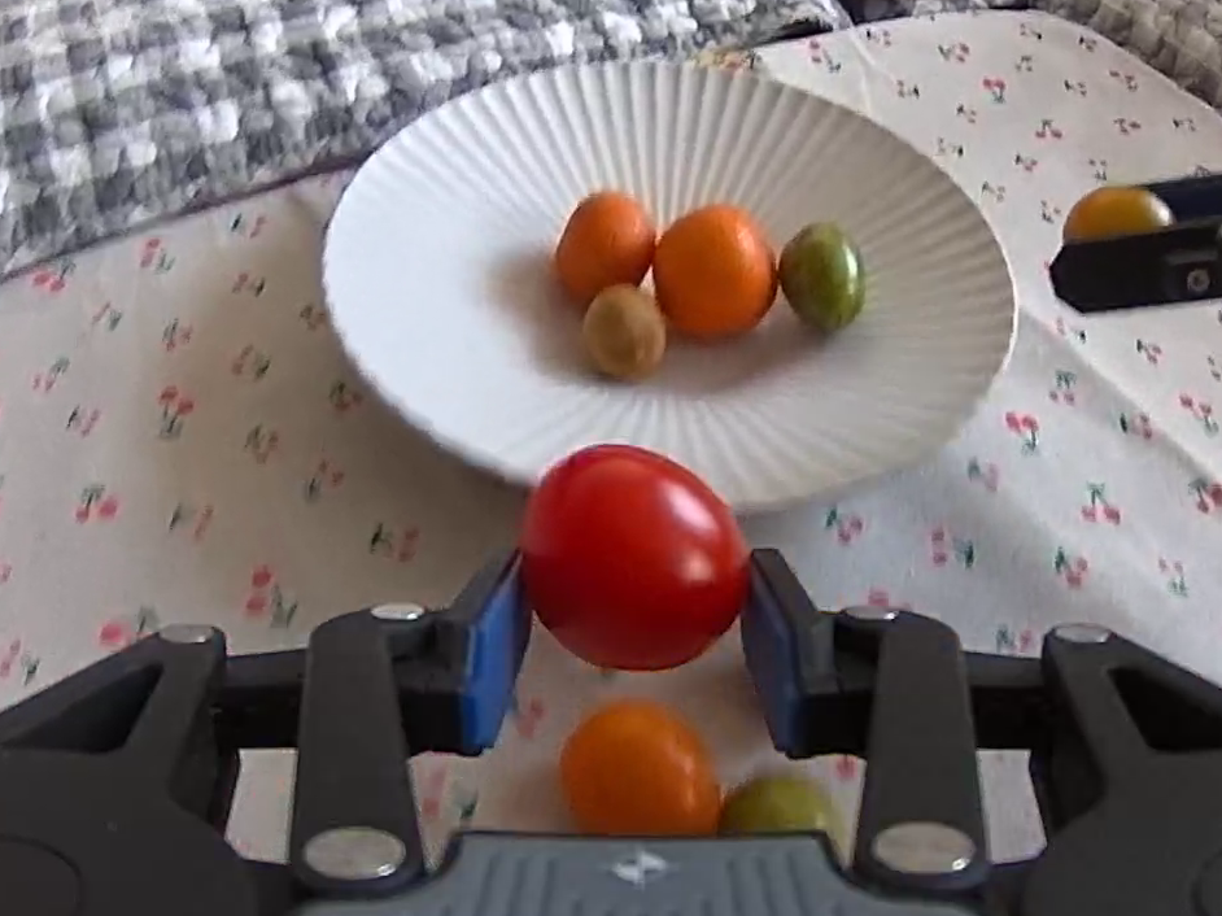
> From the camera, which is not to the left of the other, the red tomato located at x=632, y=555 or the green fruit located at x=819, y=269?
the green fruit
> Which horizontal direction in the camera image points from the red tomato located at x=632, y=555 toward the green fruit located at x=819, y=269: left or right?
right
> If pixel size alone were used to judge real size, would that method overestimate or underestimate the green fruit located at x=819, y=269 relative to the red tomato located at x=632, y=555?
underestimate
